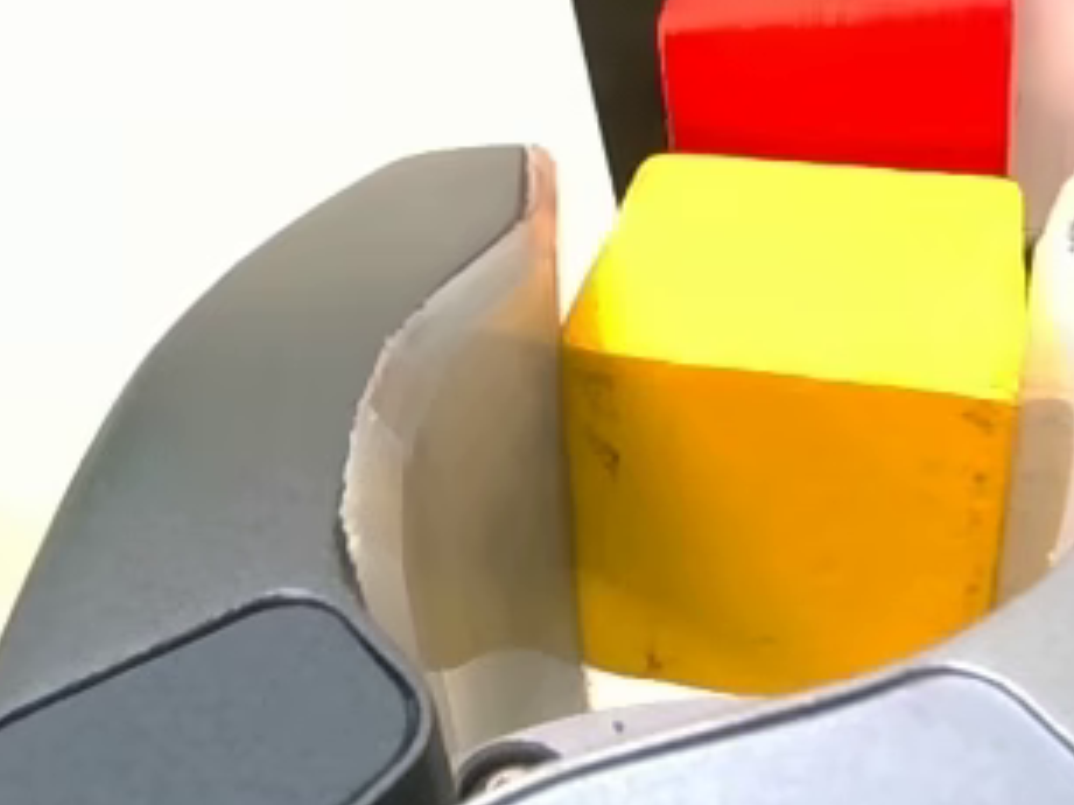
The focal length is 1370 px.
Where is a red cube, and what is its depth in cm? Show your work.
Location: (830, 40)
Edge pixels: (659, 38), (1012, 38)
Size in pixels = 1012 - 659 = 353 px
Physical size ~ 4.0 cm
Distance = focal length * physical size / size in pixels = 1370 * 4.0 / 353 = 15.5 cm
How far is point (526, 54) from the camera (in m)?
0.211
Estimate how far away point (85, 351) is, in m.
0.263
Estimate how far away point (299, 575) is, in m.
0.075
